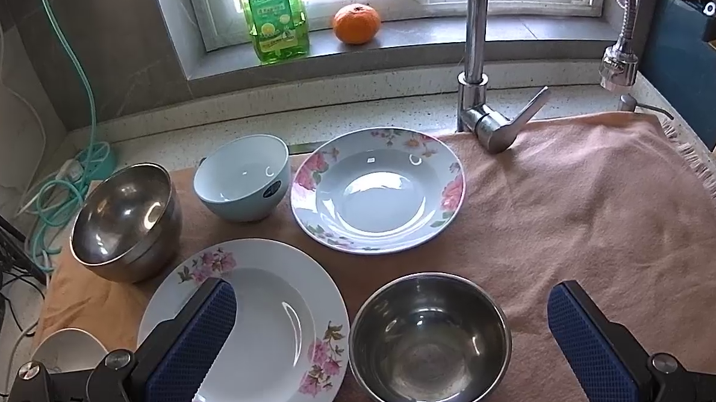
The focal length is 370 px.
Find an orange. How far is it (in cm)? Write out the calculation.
Position in the image: (356, 23)
Edges: (333, 29), (380, 18)
Span in pixels = sqrt((380 - 333)^2 + (29 - 18)^2) = 48 px
Actual span ≈ 7.4 cm
Depth = focal length * actual span / span in pixels = 370 * 7.4 / 48 = 57.0 cm
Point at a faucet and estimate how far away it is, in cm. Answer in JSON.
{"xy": [494, 132], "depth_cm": 41.1}
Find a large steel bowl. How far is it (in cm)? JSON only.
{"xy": [430, 340], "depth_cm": 27.0}
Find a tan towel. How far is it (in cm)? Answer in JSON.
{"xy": [597, 202], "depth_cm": 36.5}
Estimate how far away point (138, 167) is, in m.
0.368
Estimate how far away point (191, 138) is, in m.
0.578
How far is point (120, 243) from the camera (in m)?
0.329
